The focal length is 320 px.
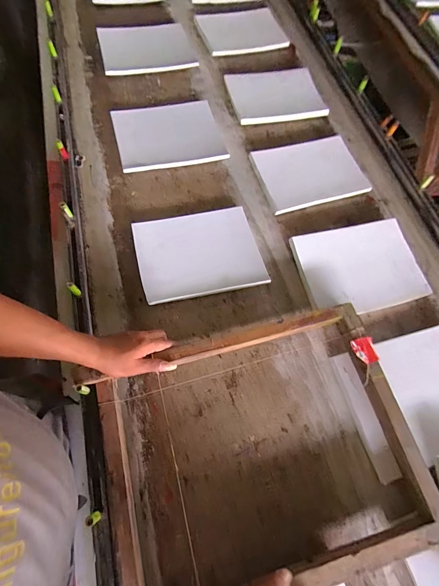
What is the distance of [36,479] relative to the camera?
0.337 metres

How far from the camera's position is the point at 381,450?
55.5 cm

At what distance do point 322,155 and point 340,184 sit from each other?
0.089 metres

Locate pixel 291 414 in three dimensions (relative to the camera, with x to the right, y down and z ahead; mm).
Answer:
(134, 225, 586)

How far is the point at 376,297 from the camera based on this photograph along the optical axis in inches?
27.11

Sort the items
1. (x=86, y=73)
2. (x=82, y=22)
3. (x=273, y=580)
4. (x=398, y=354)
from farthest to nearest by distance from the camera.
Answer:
(x=82, y=22) → (x=86, y=73) → (x=398, y=354) → (x=273, y=580)

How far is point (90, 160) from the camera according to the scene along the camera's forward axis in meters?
0.773

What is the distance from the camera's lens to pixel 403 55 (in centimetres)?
109.4

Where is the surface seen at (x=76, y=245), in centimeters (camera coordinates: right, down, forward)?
(-30.4, -10.0, 67.2)

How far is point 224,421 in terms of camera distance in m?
0.580

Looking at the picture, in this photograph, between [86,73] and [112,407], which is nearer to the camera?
[112,407]

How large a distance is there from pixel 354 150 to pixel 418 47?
0.548 metres

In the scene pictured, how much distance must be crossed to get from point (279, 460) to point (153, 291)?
0.396 meters

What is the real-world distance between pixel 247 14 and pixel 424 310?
3.469 ft

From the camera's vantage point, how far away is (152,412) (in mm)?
574

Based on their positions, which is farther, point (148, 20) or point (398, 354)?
point (148, 20)

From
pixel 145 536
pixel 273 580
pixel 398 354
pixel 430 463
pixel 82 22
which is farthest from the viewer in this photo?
pixel 82 22

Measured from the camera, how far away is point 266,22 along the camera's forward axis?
1020 millimetres

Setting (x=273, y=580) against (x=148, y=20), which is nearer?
(x=273, y=580)

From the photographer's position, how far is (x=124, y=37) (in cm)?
94.4

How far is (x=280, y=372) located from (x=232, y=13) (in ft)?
3.671

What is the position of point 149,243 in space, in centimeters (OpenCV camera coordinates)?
(-15.5, -10.8, 69.6)

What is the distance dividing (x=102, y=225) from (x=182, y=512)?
23.17 inches
